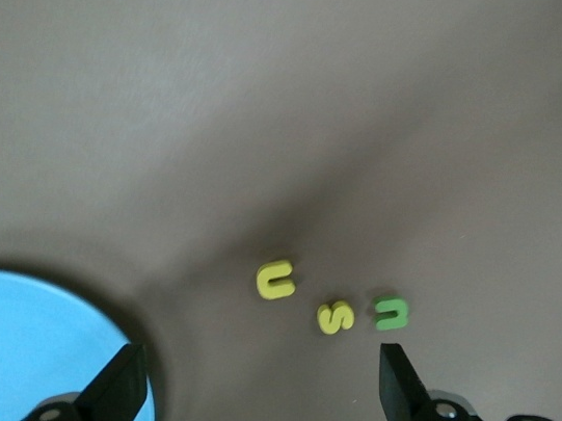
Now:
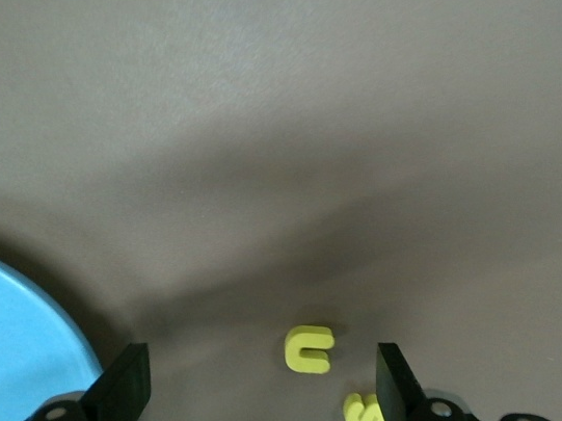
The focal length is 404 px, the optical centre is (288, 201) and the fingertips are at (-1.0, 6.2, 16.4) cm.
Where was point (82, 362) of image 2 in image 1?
[113, 338]
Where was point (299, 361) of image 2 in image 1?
[270, 290]
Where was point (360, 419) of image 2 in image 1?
[331, 322]
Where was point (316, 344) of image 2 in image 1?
[279, 274]
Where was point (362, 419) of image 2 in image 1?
[331, 321]
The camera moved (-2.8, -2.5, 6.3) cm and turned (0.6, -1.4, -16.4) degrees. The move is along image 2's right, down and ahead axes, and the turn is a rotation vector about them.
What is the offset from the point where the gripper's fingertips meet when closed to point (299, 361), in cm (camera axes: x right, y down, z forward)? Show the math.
In image 1: (270, 290)
Lens distortion: small
Without the rotation = (270, 290) rotated by (-0.6, 1.4, 16.4) degrees = (255, 287)
Parallax in y = 287 − 361 = -74 px
Pixels from centre = 287 − 201 = 86 px
Depth = (focal length × move down − pixels from centre × move ahead) / parallax = (404 × (-2.5) − 86 × 6.3) / (-74) = (-1010 − 541.8) / (-74) = -1551.8 / (-74) = 21.0 cm
Right of the camera = (x − centre x) × depth / focal length = (299 − 288) × 21.0 / 404 = 0.6 cm
Down from the camera = (y − centre y) × depth / focal length = (361 − 201) × 21.0 / 404 = 8.3 cm
Offset = (right, down, depth) − fingertips = (0.6, 8.3, 21.0) − (-1.0, 6.2, 16.4) = (1.6, 2.1, 4.6) cm
Between the fingers? no
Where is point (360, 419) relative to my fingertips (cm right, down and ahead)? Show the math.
In image 1: (331, 322)
Lens distortion: small
Without the rotation = (331, 322) rotated by (-0.6, 1.4, 16.4) degrees = (304, 335)
Parallax in y = 335 − 419 = -84 px
Pixels from centre = 335 − 201 = 134 px
Depth = (focal length × move down − pixels from centre × move ahead) / parallax = (404 × (-2.5) − 134 × 6.3) / (-84) = (-1010 − 844.2) / (-84) = -1854.2 / (-84) = 22.1 cm
Right of the camera ≈ 4.0 cm
Down from the camera ≈ 12.1 cm
Offset = (right, down, depth) − fingertips = (4.0, 12.1, 22.1) − (-1.0, 6.2, 16.4) = (5.0, 5.9, 5.7) cm
Between the fingers? no
